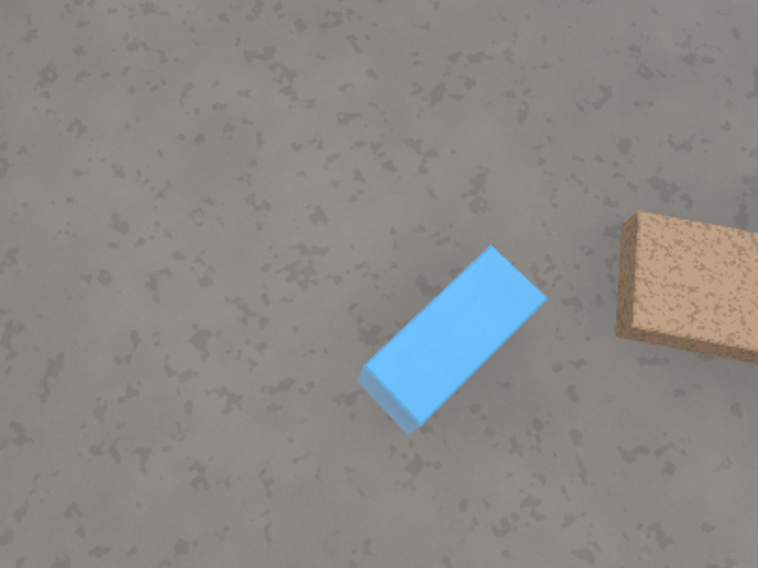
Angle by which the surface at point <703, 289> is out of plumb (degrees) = 90
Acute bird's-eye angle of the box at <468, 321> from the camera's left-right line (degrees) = 44
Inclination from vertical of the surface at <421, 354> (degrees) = 90
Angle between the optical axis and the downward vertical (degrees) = 17
